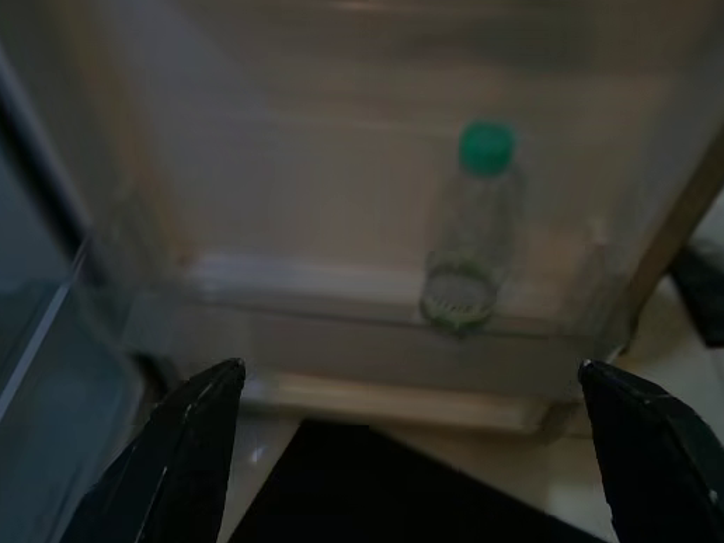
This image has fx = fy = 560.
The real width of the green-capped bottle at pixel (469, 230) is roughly 56 mm.
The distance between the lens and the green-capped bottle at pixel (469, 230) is 371 mm.
